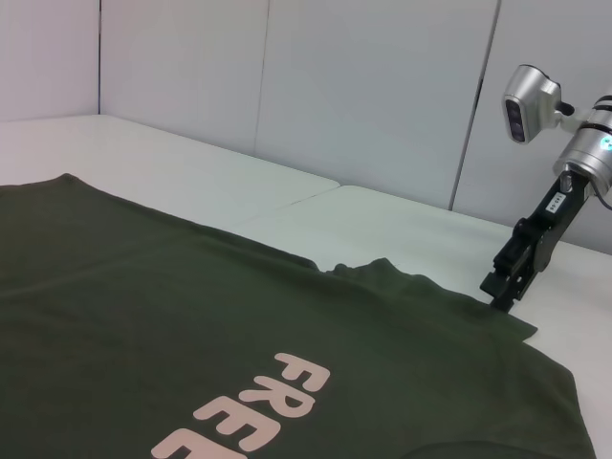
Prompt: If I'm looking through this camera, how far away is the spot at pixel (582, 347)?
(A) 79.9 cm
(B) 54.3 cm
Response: B

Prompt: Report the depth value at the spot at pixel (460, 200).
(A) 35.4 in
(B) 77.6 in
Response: A

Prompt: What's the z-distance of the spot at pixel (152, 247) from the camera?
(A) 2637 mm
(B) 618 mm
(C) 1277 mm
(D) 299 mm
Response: B

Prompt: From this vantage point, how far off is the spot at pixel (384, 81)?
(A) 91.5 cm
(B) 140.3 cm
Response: A

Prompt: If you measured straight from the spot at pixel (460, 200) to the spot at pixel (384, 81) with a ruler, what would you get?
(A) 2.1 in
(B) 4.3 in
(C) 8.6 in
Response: C

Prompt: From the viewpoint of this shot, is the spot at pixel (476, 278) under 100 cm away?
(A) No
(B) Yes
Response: B

